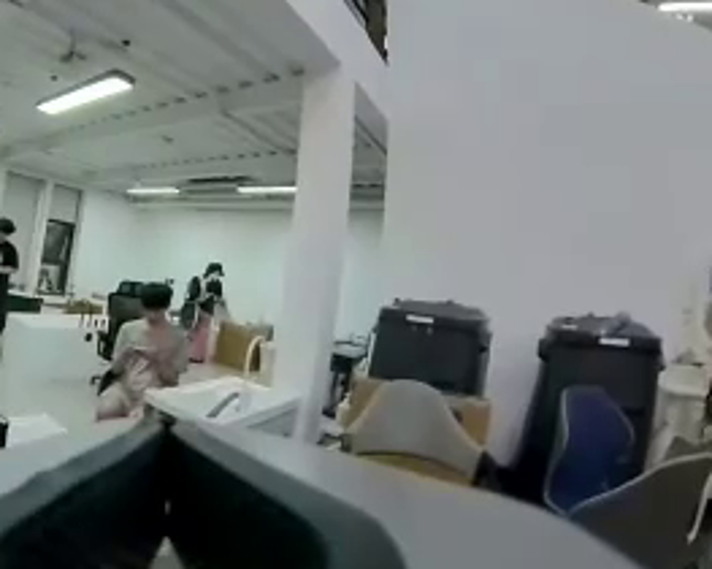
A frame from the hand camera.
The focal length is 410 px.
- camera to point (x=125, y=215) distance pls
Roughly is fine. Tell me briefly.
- Close to 476 centimeters.
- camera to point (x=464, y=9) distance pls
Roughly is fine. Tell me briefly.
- Close to 290 centimeters.
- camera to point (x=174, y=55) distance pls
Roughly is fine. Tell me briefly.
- Close to 235 centimeters.
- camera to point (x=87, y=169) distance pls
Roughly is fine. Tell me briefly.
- Close to 424 centimeters.
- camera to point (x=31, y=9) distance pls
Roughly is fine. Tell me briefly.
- Close to 151 centimeters.
